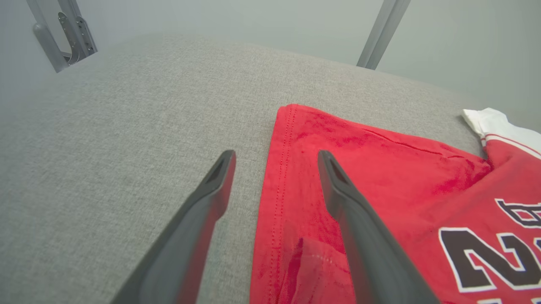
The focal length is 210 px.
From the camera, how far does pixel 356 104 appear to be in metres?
0.261

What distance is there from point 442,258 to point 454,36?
2.414 feet

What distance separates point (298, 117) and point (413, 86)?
27.2 cm

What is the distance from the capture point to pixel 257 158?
181 millimetres

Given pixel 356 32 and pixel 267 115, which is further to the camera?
pixel 356 32

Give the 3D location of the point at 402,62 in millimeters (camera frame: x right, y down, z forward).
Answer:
(431, -269, 667)

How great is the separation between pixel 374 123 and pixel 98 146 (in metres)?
0.277

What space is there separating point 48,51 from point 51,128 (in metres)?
0.724

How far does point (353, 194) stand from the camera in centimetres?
7.6

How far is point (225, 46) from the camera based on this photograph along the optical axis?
346 mm

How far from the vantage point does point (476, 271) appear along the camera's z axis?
13.8 cm

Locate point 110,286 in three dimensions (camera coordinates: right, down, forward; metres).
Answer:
(-0.093, 0.083, 0.112)

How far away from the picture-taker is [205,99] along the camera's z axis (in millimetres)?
230

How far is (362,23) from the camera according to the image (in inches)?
23.60

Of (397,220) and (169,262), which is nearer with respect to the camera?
(169,262)

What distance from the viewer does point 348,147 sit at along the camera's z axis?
193 mm

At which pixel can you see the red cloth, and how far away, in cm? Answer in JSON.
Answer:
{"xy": [380, 177], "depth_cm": 17.7}
